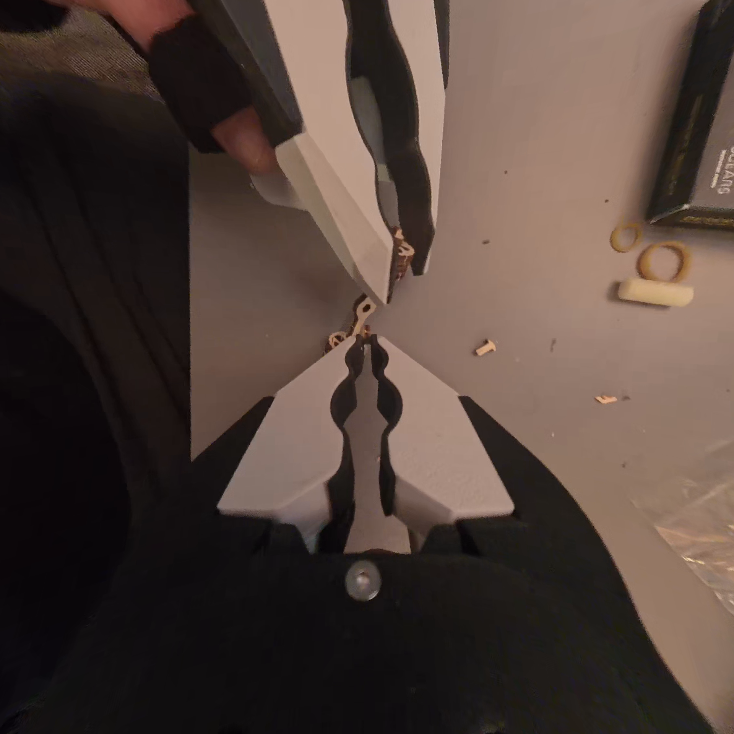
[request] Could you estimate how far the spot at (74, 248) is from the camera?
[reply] About 0.197 meters.
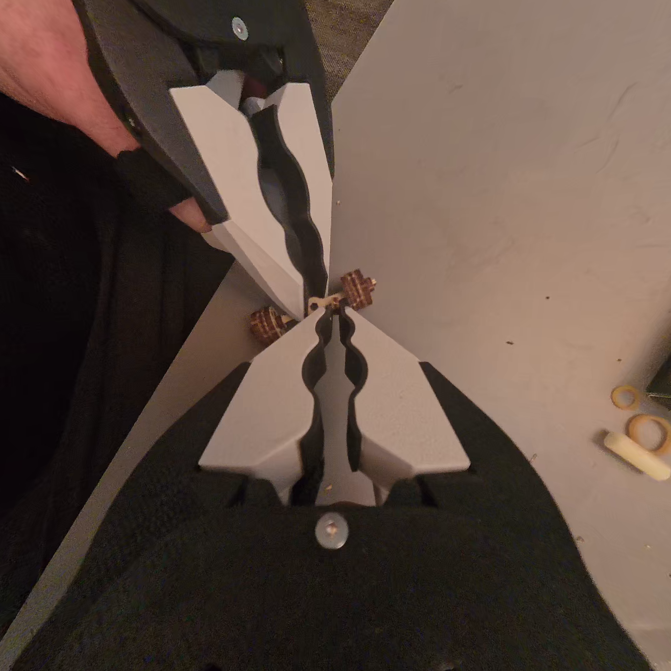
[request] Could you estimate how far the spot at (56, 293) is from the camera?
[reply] About 0.162 meters.
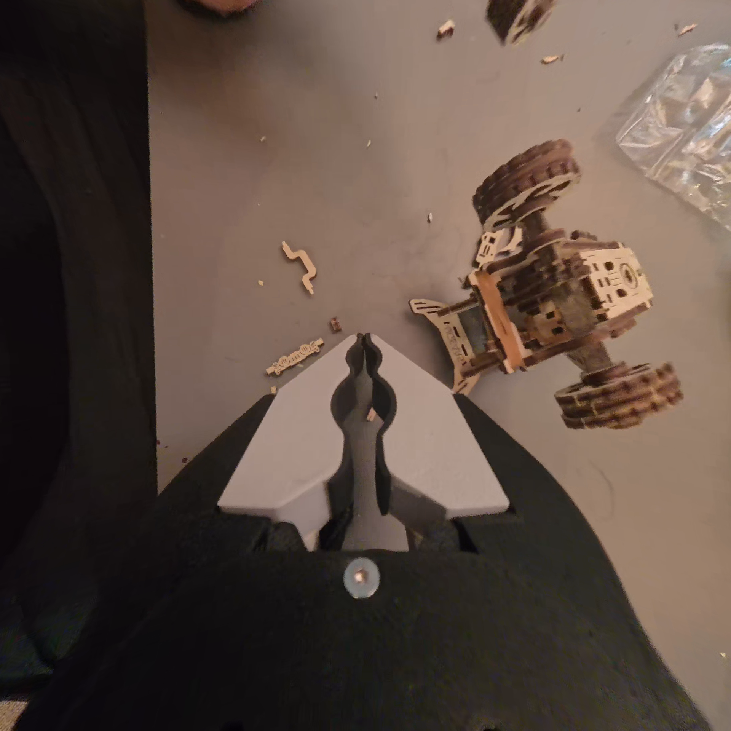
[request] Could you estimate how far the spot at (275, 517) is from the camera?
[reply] About 0.062 meters.
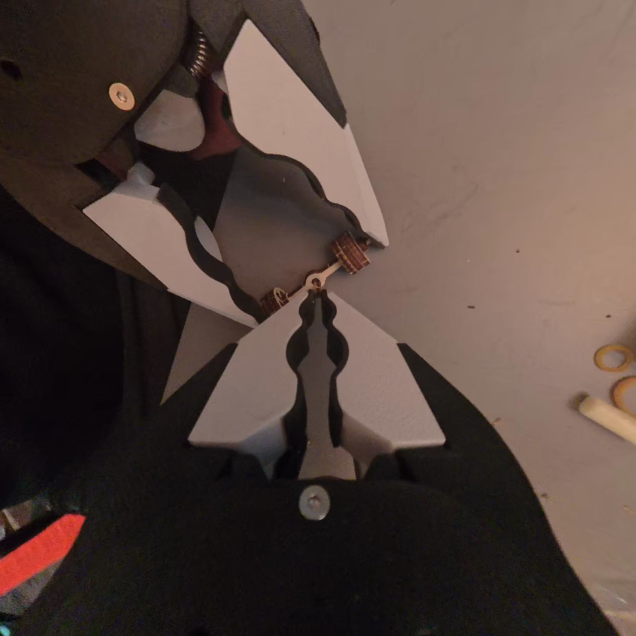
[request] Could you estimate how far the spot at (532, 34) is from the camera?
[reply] About 0.122 meters.
